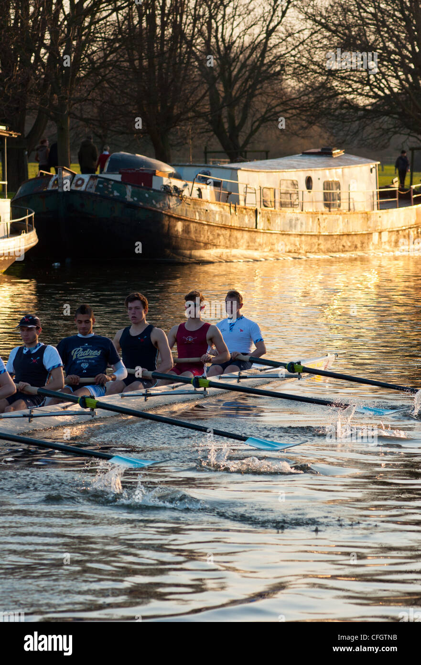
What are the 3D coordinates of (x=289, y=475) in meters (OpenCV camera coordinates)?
(0.73, 1.31, 8.24)

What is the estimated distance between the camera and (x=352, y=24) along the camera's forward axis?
41.0 meters

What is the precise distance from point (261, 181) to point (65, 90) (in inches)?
300

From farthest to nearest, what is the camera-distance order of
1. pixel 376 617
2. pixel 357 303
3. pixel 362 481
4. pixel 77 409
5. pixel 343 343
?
1. pixel 357 303
2. pixel 343 343
3. pixel 77 409
4. pixel 362 481
5. pixel 376 617

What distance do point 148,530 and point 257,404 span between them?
17.6ft

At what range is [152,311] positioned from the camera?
19.4 m

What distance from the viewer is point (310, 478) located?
26.6 ft

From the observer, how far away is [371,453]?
9.08 m

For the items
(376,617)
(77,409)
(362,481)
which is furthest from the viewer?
(77,409)

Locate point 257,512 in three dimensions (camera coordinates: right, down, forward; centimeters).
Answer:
(38, 143, 713)

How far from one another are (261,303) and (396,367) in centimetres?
755

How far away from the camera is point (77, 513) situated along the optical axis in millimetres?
7090

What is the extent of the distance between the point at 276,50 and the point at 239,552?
41.6m

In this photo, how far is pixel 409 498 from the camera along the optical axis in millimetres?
7488

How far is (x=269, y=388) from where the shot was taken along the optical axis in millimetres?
12602

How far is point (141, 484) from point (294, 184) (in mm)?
24360

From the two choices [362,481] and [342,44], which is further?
[342,44]

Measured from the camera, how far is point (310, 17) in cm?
4231

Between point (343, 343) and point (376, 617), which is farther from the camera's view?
point (343, 343)

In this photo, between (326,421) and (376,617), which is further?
(326,421)

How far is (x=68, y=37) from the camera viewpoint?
3075 cm

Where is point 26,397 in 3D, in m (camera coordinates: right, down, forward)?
(-2.05, 0.72, 10.01)

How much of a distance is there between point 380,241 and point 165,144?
1143cm
